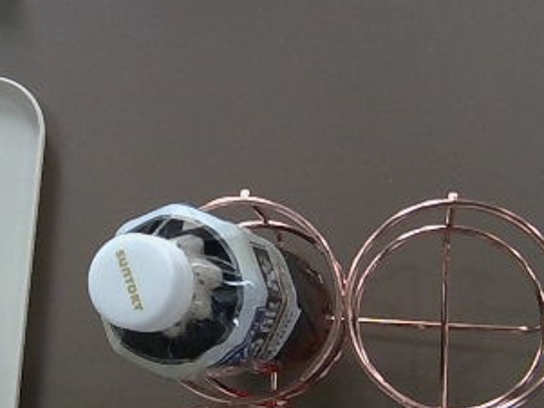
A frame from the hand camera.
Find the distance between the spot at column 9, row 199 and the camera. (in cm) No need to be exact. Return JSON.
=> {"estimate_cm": 48}
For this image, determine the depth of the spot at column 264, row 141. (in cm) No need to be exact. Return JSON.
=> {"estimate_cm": 49}
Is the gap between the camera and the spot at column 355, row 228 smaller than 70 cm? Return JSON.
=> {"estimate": true}
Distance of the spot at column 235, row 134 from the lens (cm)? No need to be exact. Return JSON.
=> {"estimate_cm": 49}
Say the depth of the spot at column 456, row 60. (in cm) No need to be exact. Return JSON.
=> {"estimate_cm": 50}
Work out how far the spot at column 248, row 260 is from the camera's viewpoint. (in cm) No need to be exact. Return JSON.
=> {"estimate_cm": 30}
